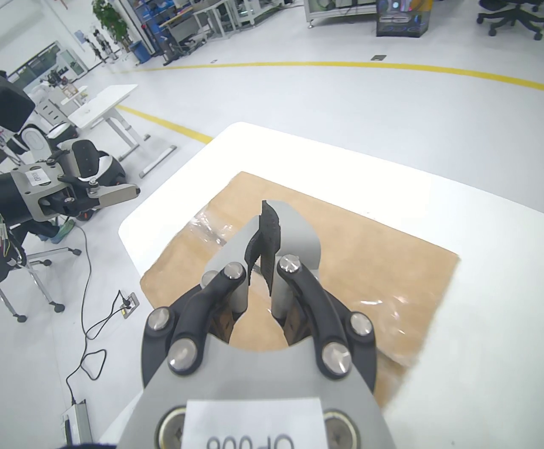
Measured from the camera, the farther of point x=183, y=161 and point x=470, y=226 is point x=183, y=161.
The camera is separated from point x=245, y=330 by 0.21 metres.
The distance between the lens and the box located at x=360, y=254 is 0.21 metres.
